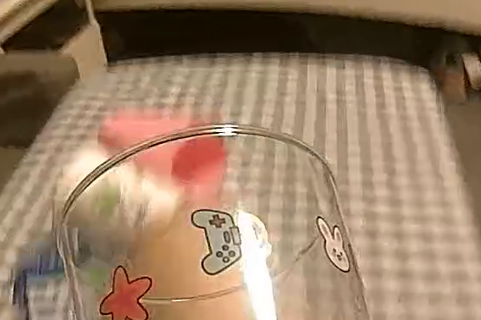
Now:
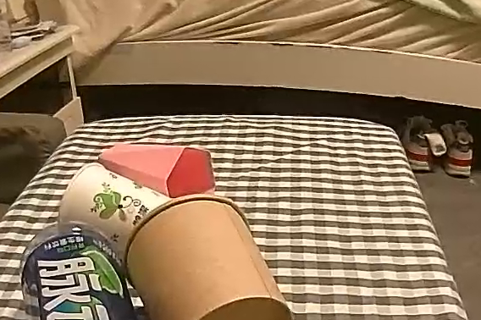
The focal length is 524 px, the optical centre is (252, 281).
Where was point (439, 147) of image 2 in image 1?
[477, 78]
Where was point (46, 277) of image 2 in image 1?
[38, 304]
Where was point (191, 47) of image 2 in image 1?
out of view
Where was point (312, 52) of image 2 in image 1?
out of view
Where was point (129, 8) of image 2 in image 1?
out of view
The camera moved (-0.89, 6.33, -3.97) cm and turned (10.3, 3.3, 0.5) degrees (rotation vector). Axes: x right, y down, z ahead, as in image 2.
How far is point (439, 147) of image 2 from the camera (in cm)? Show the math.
Same point in image 1: (477, 78)
Lens distortion: too large to triangulate
Depth by eye ≈ 150.9 cm
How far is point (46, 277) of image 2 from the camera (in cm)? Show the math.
Same point in image 1: (38, 304)
Lens distortion: too large to triangulate
Depth by eye ≈ 29.5 cm
